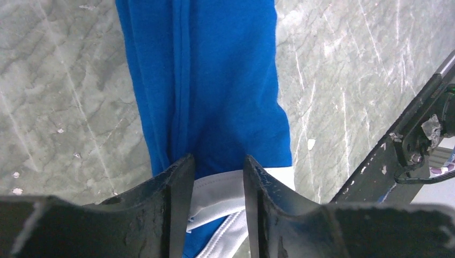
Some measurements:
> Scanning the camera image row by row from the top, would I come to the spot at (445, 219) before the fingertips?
no
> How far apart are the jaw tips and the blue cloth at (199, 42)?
~2.8 inches
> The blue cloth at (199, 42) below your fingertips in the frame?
no
